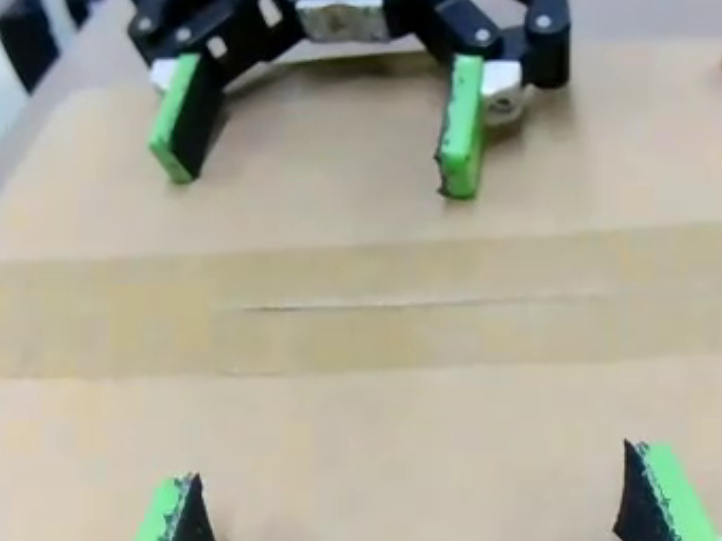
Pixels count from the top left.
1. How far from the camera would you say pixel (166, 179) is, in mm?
Roughly 256 mm from the viewpoint.
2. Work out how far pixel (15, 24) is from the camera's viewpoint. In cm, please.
I'd say 188.4 cm.
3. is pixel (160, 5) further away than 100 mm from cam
Yes.
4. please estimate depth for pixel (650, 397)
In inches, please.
6.7 in.
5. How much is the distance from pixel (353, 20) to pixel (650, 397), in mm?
Somewhere around 157 mm.
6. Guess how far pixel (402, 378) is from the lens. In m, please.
It's roughly 0.185 m from the lens.
